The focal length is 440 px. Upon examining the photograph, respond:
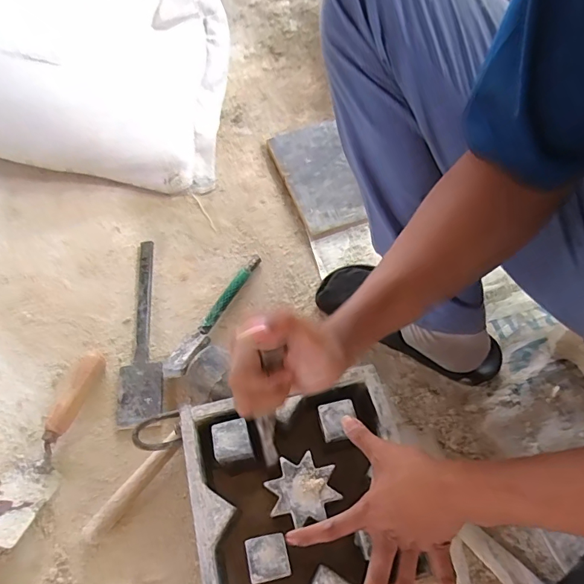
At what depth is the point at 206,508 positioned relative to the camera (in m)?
0.420

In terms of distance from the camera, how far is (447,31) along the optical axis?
1.503 feet

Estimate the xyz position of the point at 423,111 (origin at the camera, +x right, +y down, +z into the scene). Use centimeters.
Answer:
(13.4, -18.2, 47.6)

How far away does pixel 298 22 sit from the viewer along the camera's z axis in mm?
1139

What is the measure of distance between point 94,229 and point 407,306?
62.5cm

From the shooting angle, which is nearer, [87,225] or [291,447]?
[291,447]

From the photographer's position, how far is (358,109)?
495mm

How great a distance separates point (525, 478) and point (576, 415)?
36.5 cm

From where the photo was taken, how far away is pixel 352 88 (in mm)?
482

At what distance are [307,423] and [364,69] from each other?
1.329ft

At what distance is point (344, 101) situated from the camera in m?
0.500

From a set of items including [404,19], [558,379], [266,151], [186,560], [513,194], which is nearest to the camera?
[513,194]

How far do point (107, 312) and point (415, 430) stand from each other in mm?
503

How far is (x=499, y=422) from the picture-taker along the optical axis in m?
0.592

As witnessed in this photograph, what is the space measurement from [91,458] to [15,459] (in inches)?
4.36

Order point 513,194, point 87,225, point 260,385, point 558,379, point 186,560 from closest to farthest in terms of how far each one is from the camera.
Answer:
point 260,385 < point 513,194 < point 186,560 < point 558,379 < point 87,225

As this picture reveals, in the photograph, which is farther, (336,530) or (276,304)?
(276,304)

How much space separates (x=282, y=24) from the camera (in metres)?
1.133

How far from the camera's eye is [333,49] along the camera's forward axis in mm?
481

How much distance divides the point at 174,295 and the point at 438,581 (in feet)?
1.746

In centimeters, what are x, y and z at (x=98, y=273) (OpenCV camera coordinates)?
(-33.0, -2.8, 73.0)

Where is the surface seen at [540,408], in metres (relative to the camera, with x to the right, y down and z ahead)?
(0.344, 0.165, 0.606)

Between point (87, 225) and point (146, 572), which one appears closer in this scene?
point (146, 572)
